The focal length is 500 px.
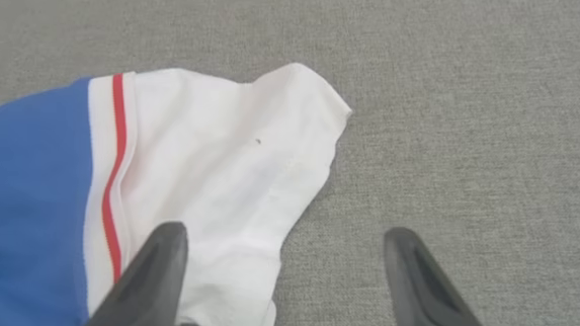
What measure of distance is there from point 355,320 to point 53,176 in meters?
0.136

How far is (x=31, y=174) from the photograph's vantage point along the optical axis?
20.3 cm

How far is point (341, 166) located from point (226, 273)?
80 millimetres

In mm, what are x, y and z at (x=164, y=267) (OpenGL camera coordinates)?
(-23, -19, -90)

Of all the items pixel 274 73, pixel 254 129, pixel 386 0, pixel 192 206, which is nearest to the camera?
pixel 192 206

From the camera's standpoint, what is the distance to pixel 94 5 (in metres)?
0.331

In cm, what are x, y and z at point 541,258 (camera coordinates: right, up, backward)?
(9.6, -3.7, -19.3)

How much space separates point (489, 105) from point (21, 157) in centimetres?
20.9

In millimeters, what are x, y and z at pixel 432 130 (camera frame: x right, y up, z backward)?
(65, 15, -232)

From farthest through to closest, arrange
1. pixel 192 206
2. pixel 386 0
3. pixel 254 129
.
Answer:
pixel 386 0, pixel 254 129, pixel 192 206

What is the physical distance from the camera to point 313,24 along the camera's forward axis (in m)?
0.288

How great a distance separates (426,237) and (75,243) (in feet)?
0.454

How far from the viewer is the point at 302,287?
0.636 feet

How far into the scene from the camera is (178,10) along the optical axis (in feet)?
1.032

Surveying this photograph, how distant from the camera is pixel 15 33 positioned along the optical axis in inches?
12.57

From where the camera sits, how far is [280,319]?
187 millimetres

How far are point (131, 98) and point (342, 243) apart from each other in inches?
4.49

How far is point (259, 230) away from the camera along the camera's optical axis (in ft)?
0.620

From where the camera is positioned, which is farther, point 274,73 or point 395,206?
point 274,73

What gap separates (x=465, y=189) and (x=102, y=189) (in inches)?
5.91

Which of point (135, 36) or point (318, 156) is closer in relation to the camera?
point (318, 156)

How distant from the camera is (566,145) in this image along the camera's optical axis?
0.727ft
